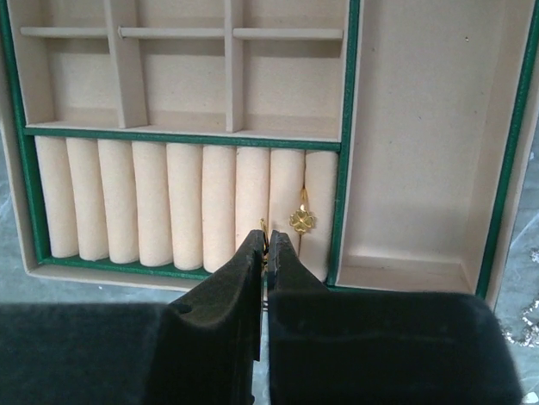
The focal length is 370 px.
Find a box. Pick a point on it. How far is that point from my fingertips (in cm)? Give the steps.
Where the fingertips would meet: at (270, 243), depth ≈ 14.9 cm
Box: at (386, 81), depth ≈ 16.2 cm
Ahead = object depth - fingertip depth = 16.2 - 14.9 = 1.3 cm
Right of the fingertips ≈ 5.0 cm
Down from the fingertips ≈ -6.9 cm
Straight-line distance = √(ahead² + right² + down²) = √(1.3² + 5.0² + (-6.9)²) = 8.6 cm
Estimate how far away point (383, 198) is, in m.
0.176
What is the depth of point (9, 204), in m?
0.251
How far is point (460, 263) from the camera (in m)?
0.178
